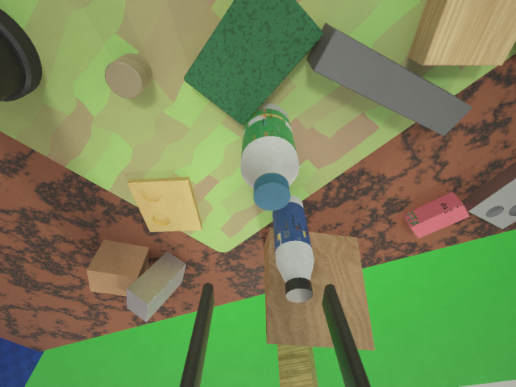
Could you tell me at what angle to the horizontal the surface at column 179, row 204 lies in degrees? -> 0°.
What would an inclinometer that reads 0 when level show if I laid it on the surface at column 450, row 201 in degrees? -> 90°.
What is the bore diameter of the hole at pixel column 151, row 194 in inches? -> 1.1 inches.
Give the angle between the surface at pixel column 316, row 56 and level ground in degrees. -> 89°.
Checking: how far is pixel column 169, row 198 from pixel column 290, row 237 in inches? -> 7.0 inches.
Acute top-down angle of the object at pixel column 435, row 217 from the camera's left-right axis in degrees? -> 41°.
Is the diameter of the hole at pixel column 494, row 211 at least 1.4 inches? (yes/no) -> No.
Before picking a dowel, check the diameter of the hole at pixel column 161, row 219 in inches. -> 1.0 inches.
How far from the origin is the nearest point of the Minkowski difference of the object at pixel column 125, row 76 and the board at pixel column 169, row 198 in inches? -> 4.7 inches.
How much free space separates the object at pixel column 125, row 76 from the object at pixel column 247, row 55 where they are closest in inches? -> 1.5 inches.
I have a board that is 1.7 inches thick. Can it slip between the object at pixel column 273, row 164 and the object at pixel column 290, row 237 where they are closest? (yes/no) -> Yes.
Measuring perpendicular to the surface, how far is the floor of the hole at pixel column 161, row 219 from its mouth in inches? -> 0.2 inches.
